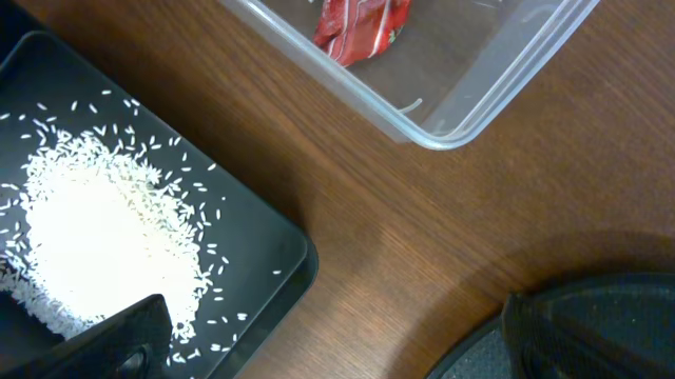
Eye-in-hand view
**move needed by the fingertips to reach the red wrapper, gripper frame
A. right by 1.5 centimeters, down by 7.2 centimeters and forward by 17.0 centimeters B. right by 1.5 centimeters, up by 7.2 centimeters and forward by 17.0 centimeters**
B

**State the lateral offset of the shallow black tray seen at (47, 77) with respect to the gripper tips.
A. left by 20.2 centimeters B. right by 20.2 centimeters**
A

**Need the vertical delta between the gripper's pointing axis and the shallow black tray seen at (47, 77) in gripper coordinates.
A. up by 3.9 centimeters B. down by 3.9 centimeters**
A

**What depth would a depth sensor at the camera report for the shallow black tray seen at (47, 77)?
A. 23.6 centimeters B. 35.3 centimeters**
A

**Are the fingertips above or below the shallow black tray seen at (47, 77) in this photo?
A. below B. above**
A

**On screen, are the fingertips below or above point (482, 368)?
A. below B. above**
B

